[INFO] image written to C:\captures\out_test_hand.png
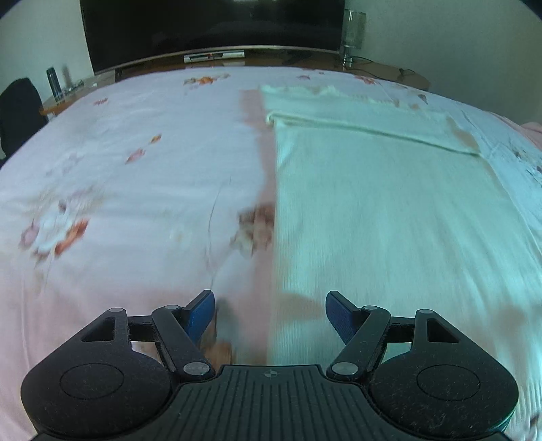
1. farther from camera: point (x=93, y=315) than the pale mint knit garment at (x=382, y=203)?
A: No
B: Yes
A
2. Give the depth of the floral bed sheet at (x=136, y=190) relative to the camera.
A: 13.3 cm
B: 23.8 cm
B
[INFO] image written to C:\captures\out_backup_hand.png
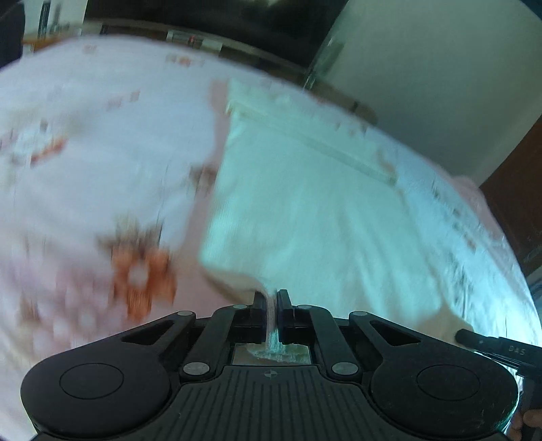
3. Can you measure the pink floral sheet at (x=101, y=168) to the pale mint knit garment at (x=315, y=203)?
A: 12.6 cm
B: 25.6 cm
B
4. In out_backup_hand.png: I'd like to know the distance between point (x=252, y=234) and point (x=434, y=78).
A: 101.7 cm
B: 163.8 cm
B
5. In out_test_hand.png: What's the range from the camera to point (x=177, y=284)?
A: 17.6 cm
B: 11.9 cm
A
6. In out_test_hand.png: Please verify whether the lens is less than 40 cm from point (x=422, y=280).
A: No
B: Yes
B
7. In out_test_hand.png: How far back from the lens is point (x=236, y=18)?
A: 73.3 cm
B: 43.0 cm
A
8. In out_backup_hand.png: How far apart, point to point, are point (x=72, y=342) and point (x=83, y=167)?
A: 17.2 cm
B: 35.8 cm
A
